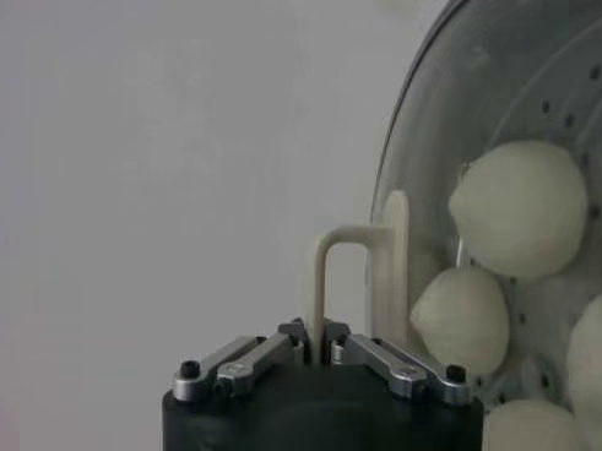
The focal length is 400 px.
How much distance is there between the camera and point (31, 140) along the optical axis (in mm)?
482

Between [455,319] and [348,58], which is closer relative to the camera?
[455,319]

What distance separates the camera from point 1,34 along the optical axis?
1.613 ft

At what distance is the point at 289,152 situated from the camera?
0.495 m

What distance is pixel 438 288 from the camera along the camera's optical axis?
0.265 m

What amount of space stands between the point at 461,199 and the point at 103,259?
1.354 ft

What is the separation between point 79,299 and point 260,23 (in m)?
0.403

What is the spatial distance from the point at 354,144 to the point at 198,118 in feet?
0.641

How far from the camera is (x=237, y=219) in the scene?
484 mm

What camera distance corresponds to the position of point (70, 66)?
0.491 metres

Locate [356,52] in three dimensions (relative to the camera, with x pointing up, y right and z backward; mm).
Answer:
(220, 70, -512)

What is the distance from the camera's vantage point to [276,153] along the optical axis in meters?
0.494

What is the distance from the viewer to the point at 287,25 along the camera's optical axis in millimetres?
510

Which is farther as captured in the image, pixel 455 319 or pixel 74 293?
pixel 74 293

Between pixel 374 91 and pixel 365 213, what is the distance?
15.6 cm

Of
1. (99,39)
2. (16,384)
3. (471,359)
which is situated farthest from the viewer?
(99,39)

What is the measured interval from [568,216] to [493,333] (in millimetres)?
82

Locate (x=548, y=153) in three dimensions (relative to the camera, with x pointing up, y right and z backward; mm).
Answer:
(35, 121, -198)

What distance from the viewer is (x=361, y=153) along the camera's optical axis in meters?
0.499

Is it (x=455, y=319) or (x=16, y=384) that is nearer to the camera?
(x=455, y=319)

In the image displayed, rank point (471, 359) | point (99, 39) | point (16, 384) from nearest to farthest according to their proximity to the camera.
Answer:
1. point (471, 359)
2. point (16, 384)
3. point (99, 39)

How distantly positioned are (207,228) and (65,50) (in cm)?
28.4

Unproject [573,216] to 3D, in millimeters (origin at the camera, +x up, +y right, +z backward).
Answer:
(4, 127, -189)
